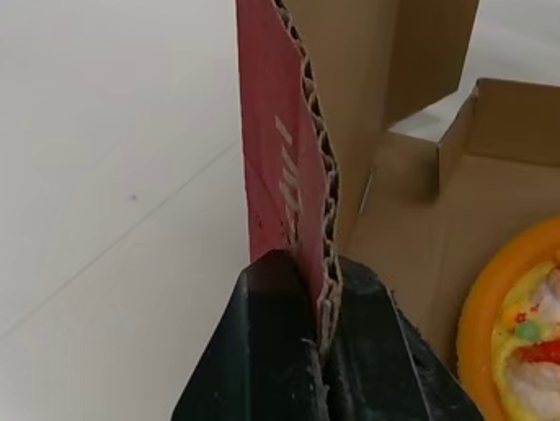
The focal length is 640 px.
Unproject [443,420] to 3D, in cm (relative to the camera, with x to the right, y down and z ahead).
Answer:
(1.6, 2.0, 6.3)

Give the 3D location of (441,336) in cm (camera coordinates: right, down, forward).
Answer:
(6.6, 5.2, 27.0)

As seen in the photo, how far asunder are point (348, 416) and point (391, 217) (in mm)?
251

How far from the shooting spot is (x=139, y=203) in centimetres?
34.5

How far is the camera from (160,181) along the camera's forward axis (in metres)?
0.355

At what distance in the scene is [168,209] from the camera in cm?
34.0

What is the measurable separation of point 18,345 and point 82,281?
42 mm

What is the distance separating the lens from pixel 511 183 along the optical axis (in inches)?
12.74

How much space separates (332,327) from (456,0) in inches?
9.96

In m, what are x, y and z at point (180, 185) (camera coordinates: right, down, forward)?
(-0.055, -0.014, 0.351)

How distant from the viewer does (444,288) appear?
0.286 meters

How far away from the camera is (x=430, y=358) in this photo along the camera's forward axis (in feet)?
0.226

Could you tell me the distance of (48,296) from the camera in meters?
0.309

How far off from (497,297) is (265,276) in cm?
20.7

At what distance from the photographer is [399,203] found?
12.32 inches

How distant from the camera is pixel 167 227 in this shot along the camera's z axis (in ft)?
1.090
